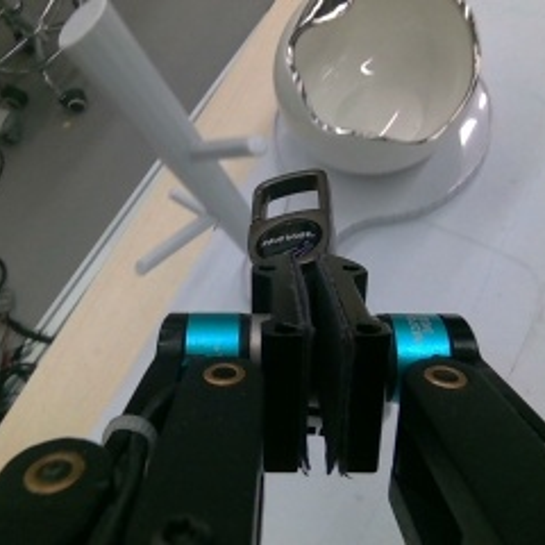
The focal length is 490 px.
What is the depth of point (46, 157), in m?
1.327
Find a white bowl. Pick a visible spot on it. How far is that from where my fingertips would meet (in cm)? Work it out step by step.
Where the fingertips would meet: at (298, 305), depth ~ 11.4 cm
White bowl: at (378, 57), depth ~ 37.2 cm
Forward = object depth - fingertip depth = 37.2 - 11.4 = 25.8 cm
Right of the fingertips ~ 8.2 cm
Down from the fingertips ~ -17.0 cm
Distance = sqrt(forward**2 + right**2 + down**2) = sqrt(25.8**2 + 8.2**2 + (-17.0)**2) = 32.0 cm
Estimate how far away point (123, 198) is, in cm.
122.0
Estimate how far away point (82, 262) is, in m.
1.188
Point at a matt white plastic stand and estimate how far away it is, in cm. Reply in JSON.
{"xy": [101, 48], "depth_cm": 14.4}
